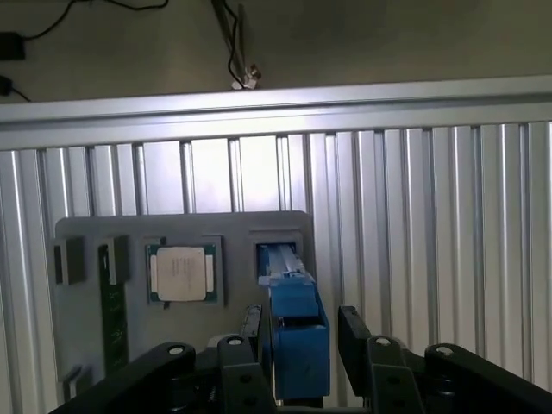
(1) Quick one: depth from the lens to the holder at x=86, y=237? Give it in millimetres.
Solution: About 268 millimetres from the camera.
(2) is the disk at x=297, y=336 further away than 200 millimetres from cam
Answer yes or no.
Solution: No
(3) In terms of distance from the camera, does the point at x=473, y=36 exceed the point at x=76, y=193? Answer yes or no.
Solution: Yes
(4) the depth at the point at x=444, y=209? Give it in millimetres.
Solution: Roughly 279 millimetres from the viewpoint.
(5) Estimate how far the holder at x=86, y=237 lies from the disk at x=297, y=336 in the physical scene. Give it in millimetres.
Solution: Approximately 218 millimetres.
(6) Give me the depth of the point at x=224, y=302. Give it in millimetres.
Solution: It's 273 millimetres away.
